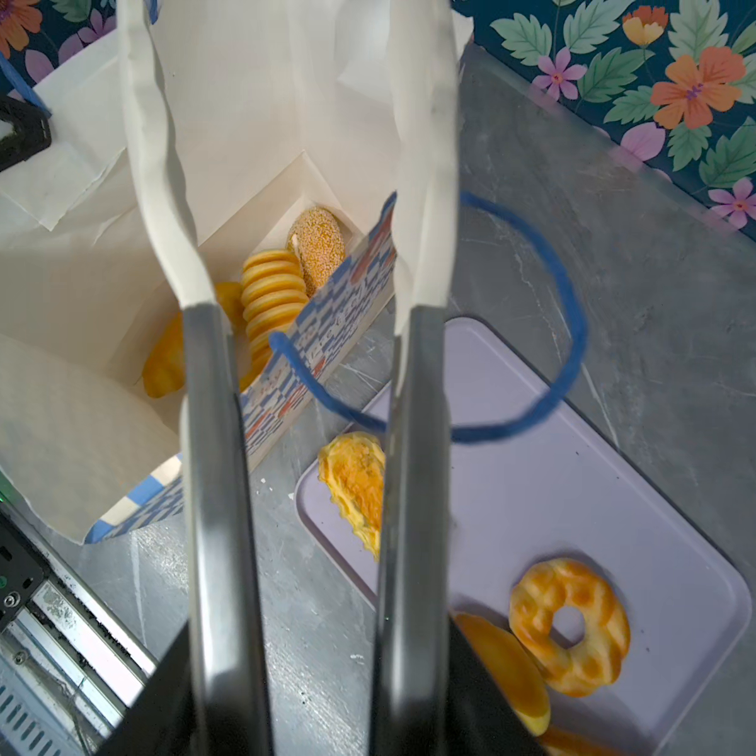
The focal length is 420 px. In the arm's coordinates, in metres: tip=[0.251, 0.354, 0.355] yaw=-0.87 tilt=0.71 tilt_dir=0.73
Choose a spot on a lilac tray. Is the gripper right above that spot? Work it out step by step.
Lilac tray: at (550, 497)
Spot straight below the gripper: (319, 505)
Gap right in the image ≈ 0.229 m
Gap up in the image ≈ 0.007 m
Image right, in the arm's axes = (cos(yaw), sin(yaw)) = (cos(-0.87), sin(-0.87)) = (0.645, -0.764)
Image up, in the arm's axes = (-sin(yaw), cos(yaw)) = (0.764, 0.645)
Move = gap right × image right + gap up × image up = 0.229 × (0.645, -0.764) + 0.007 × (0.764, 0.645) = (0.153, -0.170) m
Target = tip + move = (0.251, 0.354) + (0.153, -0.170) = (0.404, 0.184) m
Length of the move = √(0.153² + (-0.170)²) = 0.229 m
Lined up (within 0.02 m)? 0.229 ≥ 0.02, so no
